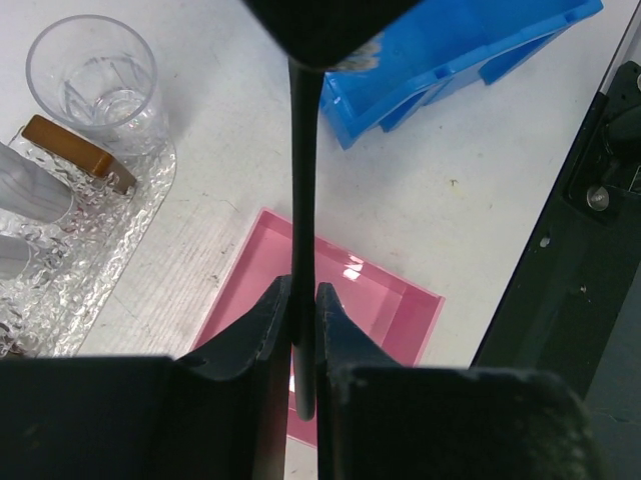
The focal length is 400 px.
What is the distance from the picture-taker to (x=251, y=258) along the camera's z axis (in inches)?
14.38

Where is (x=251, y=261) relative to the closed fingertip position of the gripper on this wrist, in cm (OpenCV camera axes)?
(-5.7, -0.1, 21.6)

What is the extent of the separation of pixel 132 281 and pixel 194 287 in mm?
54

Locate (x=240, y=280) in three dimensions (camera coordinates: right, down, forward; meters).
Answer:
(-0.071, 0.033, 0.362)

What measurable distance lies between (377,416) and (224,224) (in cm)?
35.3

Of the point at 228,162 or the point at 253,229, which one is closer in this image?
the point at 253,229

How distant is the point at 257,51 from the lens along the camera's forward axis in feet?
1.277

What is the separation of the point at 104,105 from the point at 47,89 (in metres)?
0.077

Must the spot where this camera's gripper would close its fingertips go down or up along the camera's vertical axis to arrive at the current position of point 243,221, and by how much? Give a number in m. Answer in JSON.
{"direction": "up", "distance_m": 0.039}

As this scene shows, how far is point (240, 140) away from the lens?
14.91 inches

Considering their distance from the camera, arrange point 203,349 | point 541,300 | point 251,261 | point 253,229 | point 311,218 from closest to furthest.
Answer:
point 203,349
point 311,218
point 253,229
point 251,261
point 541,300

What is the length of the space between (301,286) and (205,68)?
1.088 feet

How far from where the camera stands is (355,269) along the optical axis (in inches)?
14.75

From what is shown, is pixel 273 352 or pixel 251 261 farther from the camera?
pixel 251 261

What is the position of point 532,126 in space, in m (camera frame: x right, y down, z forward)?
(0.243, -0.134, 0.442)

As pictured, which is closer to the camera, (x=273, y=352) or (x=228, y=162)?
(x=273, y=352)

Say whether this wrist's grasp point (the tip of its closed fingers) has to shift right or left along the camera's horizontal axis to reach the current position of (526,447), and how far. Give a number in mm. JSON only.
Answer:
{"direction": "right", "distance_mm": 20}

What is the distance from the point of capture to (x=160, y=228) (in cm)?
35.8

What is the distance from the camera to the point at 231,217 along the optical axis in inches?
14.61

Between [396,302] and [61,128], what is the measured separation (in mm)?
314

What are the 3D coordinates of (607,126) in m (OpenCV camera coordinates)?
(0.332, -0.136, 0.447)

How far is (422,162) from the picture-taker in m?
0.413

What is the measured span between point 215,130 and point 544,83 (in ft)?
1.232

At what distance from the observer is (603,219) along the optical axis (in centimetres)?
44.6

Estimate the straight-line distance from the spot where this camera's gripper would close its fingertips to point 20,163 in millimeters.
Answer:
185

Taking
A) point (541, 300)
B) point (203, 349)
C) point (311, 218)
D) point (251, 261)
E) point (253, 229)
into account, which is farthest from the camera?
point (541, 300)

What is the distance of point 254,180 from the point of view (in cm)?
37.8
